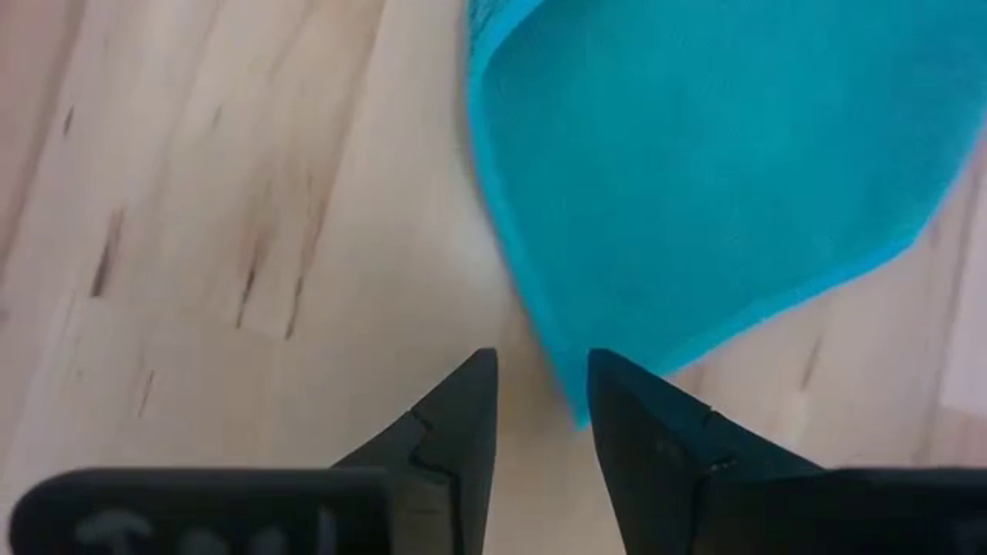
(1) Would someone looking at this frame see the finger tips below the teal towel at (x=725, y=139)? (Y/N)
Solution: Y.
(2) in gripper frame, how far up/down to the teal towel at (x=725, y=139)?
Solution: It's 4.5 centimeters up.
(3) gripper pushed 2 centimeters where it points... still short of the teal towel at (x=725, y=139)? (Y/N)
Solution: Y
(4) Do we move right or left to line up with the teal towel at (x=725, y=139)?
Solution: Hmm, right.
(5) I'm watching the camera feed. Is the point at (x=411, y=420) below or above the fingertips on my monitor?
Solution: In the photo, the point at (x=411, y=420) is below the fingertips.
